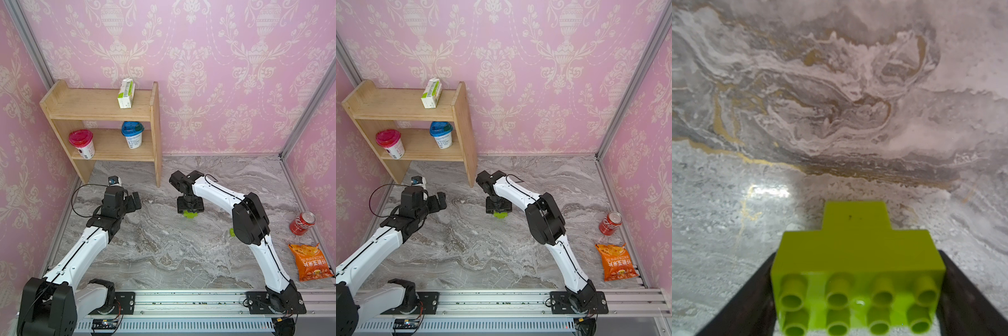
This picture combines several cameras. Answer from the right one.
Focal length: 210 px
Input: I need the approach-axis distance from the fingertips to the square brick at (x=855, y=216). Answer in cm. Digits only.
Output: 1.4
